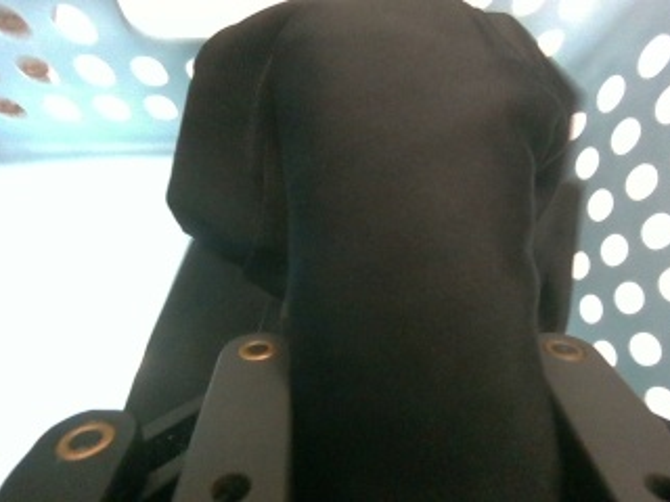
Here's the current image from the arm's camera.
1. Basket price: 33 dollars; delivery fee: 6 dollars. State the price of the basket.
The basket costs 33 dollars.
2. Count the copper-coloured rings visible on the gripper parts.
There are three copper-coloured rings visible.
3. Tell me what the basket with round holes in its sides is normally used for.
It is normally used for holding and carrying things, such as laundry.
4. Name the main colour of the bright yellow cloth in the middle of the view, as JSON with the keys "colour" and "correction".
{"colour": "black", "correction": "The cloth in the middle is black, not bright yellow."}
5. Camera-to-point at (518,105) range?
8.9cm
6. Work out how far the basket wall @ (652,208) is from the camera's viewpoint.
12.6cm
